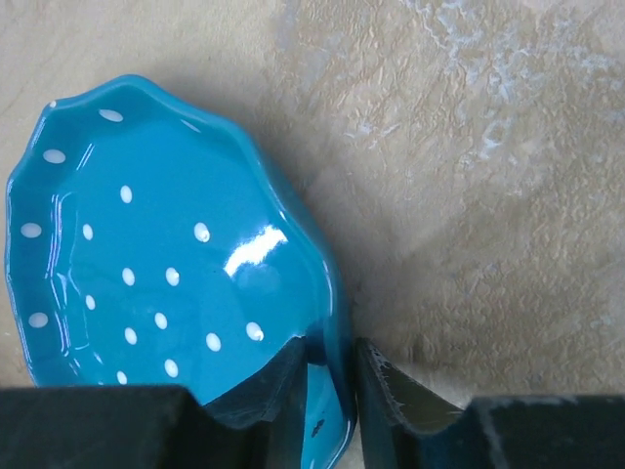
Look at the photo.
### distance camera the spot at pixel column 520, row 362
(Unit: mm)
About 124mm

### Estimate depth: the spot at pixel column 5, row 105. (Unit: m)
About 0.244m

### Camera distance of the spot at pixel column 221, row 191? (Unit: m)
About 0.160m

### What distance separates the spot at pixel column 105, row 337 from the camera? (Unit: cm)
About 21.8cm

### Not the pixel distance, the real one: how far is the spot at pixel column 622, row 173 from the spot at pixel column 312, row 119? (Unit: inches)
About 3.7in

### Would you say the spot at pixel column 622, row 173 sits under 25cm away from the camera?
Yes

